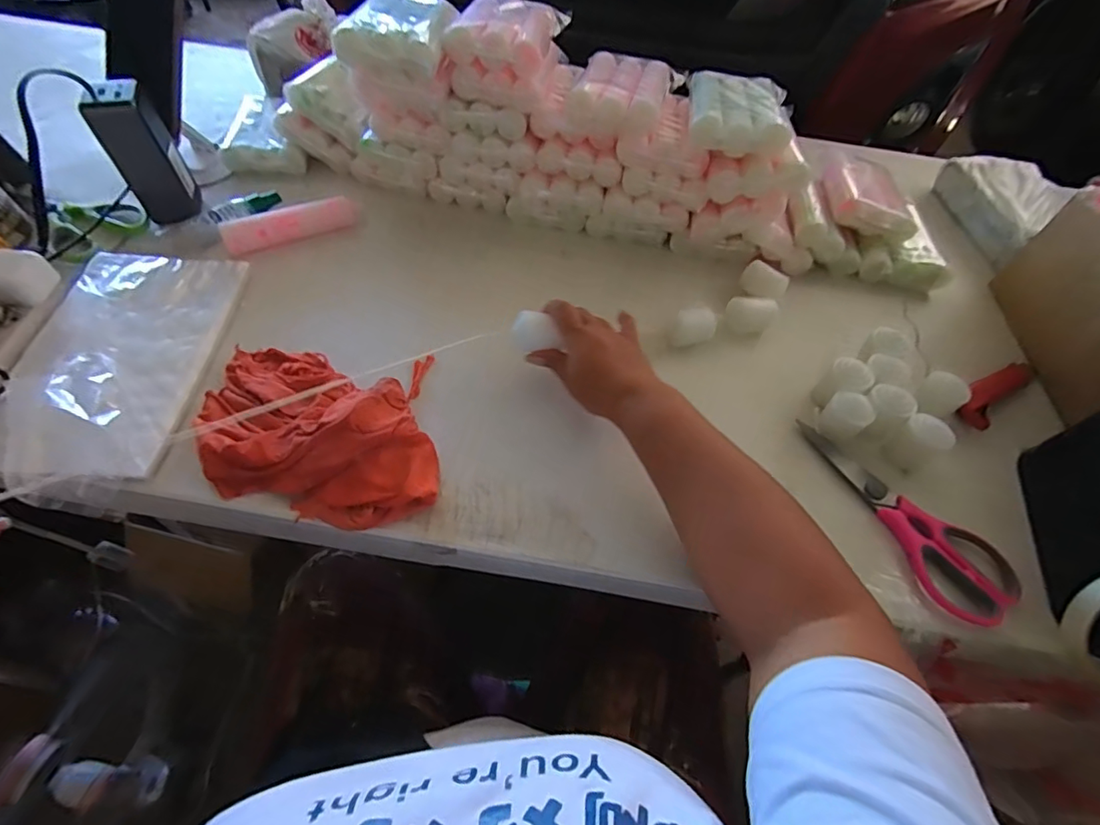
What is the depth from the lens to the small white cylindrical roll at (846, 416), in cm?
46.3
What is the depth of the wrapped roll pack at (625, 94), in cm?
56.2
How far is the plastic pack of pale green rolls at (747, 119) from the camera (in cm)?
56.1
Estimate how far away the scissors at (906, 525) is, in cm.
43.3
